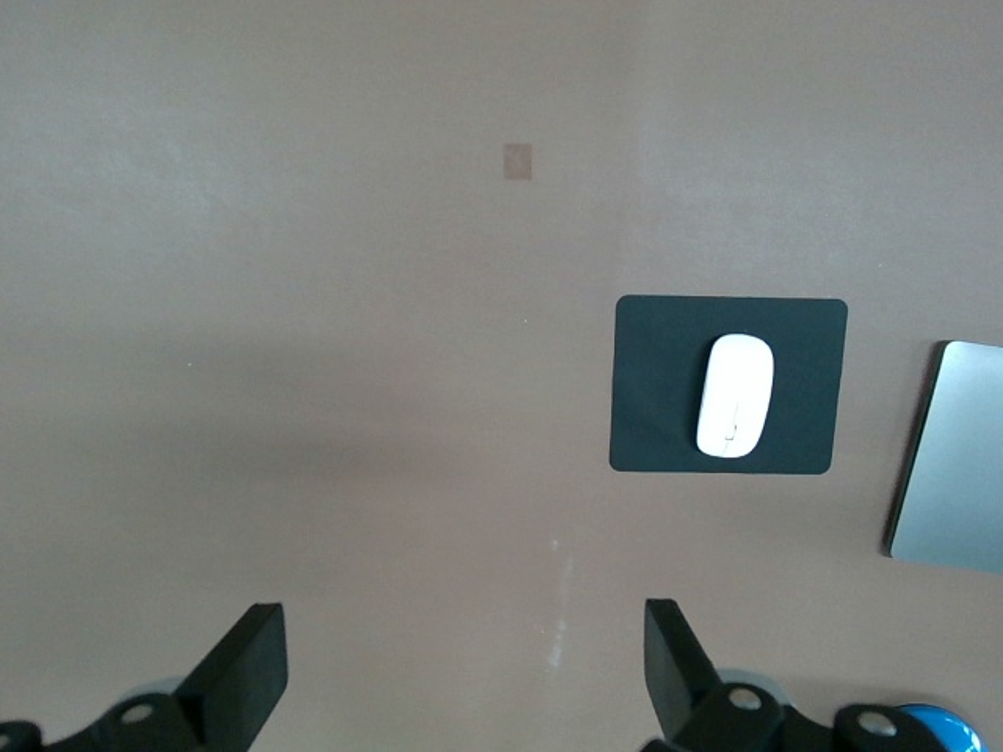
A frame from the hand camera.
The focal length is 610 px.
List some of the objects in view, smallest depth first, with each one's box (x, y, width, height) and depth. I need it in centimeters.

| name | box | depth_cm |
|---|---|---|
| white computer mouse | [696, 334, 78, 125] | 53.4 |
| dark mouse pad | [610, 296, 238, 179] | 54.7 |
| silver laptop | [890, 342, 113, 231] | 56.6 |

